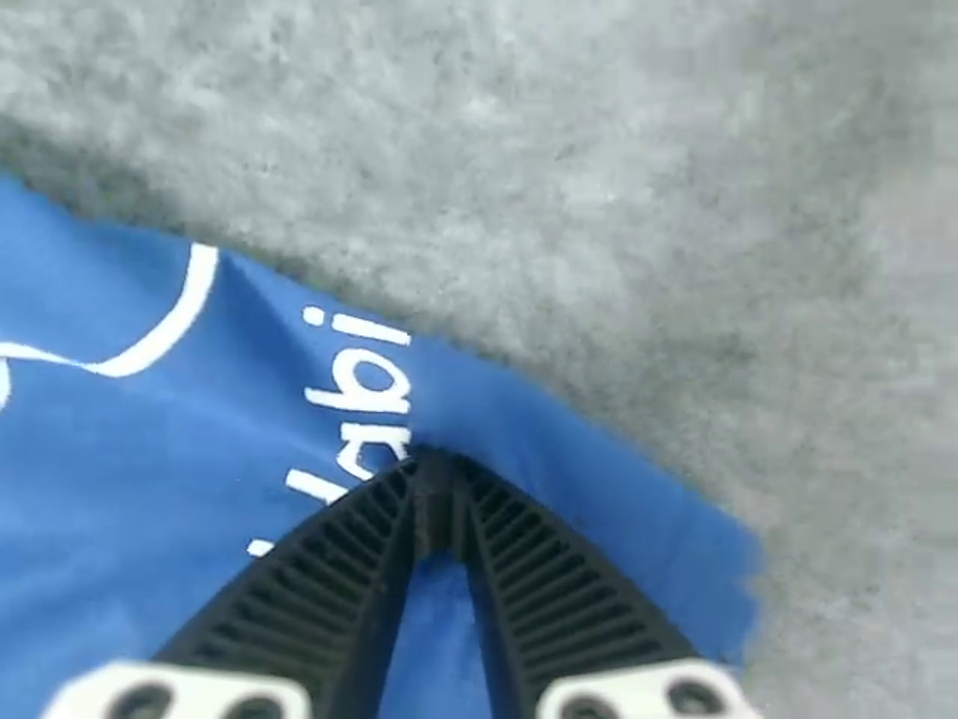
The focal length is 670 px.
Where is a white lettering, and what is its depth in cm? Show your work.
Pixel: (354, 406)
Edges: (356, 411), (360, 348)
Span in the image = √((360 - 356)² + (411 - 348)²) = 63 px
Real span ≈ 1.1 cm
Depth = focal length · real span / span in the image = 670 · 1.1 / 63 = 11.7 cm
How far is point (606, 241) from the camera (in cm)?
12.3
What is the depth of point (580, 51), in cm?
11.5
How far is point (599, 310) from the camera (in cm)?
12.6
